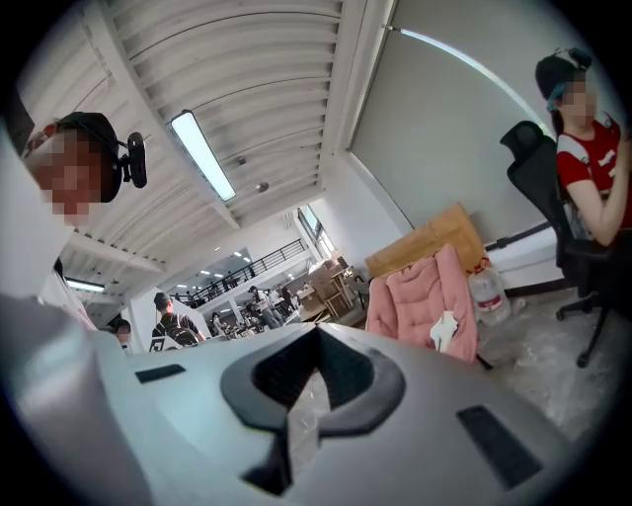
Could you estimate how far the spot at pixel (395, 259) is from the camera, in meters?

1.8m.

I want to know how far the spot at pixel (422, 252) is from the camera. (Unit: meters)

1.4m.

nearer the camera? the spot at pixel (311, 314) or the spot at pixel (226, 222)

The spot at pixel (226, 222).

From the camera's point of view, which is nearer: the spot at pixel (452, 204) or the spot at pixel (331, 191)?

The spot at pixel (452, 204).

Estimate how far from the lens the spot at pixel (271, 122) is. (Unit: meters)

1.3m.

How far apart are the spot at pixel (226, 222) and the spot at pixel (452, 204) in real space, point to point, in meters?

3.1m.

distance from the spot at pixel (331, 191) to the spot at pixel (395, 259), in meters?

1.7m.

